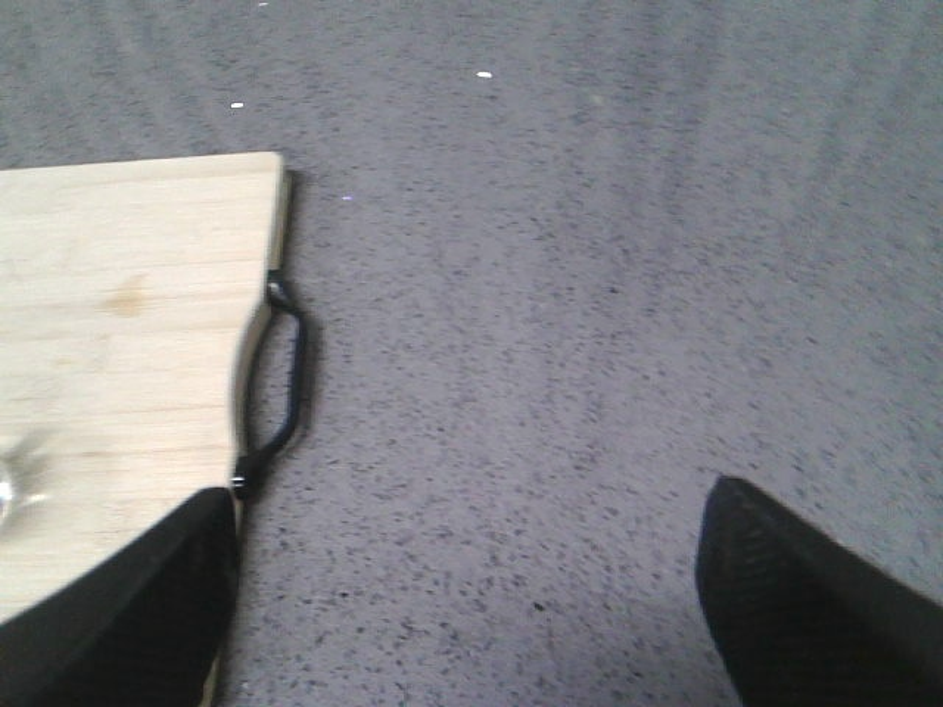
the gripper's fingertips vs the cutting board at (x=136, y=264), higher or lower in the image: lower
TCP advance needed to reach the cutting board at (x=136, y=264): 0.25 meters
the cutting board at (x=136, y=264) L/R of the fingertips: left
